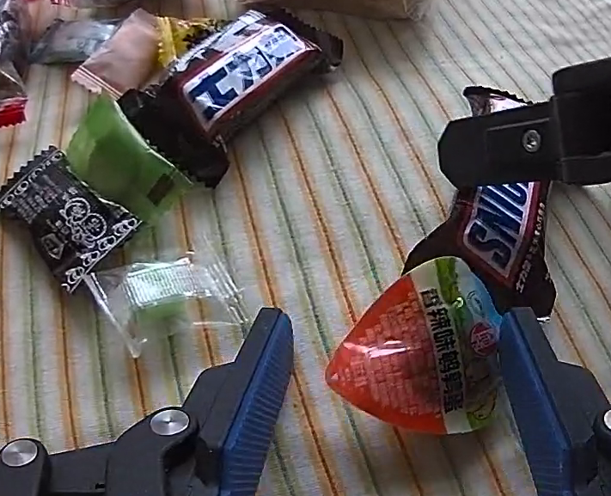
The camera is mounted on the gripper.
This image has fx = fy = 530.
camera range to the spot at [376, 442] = 11.9cm
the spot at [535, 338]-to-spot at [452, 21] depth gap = 11.5cm
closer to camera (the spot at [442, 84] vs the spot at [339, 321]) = the spot at [339, 321]
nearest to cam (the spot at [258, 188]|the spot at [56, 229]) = the spot at [56, 229]
